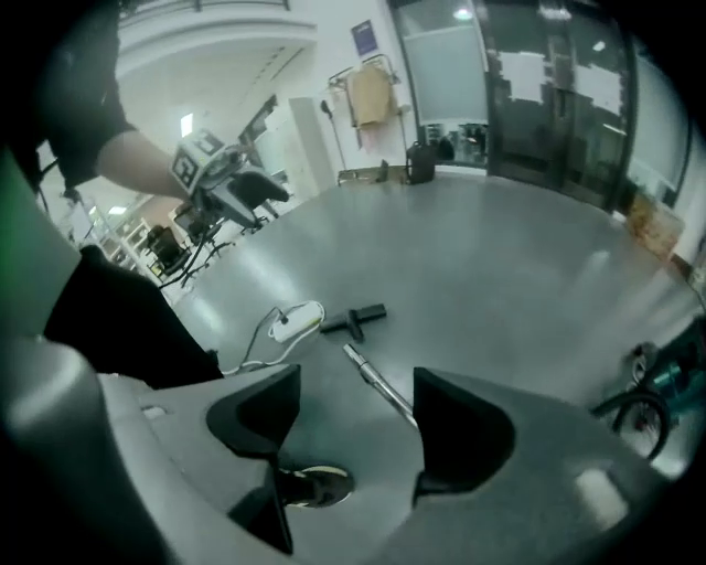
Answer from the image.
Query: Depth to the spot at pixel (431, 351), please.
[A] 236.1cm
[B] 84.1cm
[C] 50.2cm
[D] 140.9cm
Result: C
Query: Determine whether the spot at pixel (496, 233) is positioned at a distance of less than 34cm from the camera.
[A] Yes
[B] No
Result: B
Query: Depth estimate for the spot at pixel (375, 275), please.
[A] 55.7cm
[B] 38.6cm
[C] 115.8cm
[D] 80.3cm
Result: D
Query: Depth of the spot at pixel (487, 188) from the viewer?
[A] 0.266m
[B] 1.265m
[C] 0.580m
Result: B
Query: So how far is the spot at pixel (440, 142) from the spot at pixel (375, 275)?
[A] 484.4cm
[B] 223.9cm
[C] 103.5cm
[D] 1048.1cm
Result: B
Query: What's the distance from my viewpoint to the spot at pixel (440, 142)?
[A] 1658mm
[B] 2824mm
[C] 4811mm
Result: A
